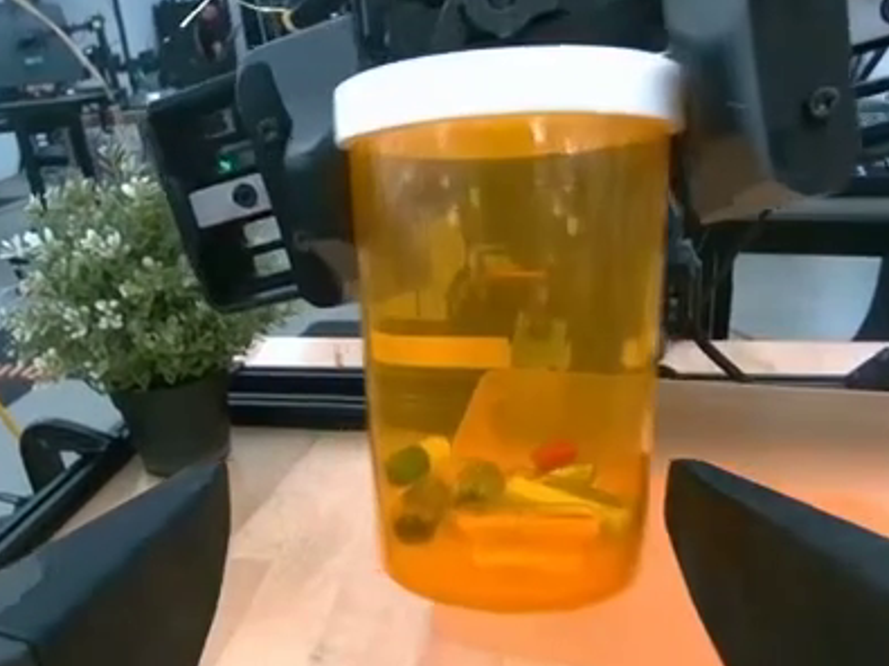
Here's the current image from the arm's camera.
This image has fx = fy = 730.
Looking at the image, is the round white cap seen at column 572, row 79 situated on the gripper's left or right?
right

